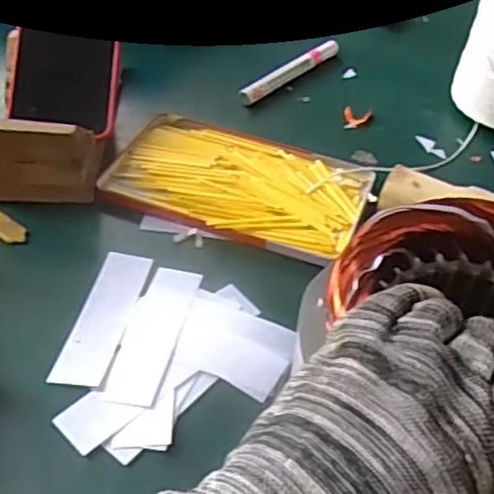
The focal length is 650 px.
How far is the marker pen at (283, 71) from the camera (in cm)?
64.7
